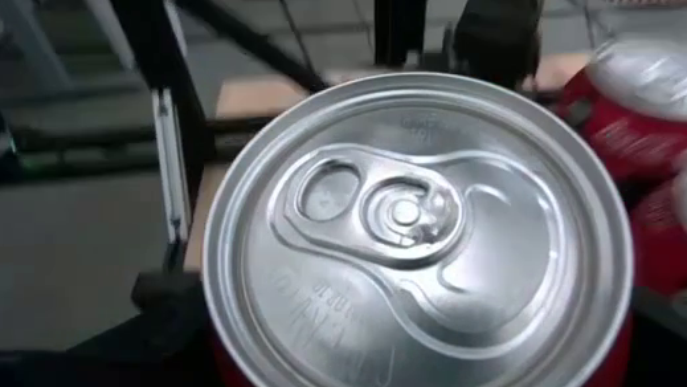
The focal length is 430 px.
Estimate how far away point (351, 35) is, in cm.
234.4
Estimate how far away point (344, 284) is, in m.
0.068
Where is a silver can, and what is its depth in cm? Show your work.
Pixel: (418, 252)
Edge pixels: (204, 248), (630, 248)
Apparent size = 630 - 204 = 426 px
Physical size ~ 6.8 cm
Depth = focal length * physical size / apparent size = 430 * 6.8 / 426 = 6.9 cm
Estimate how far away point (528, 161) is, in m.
0.075
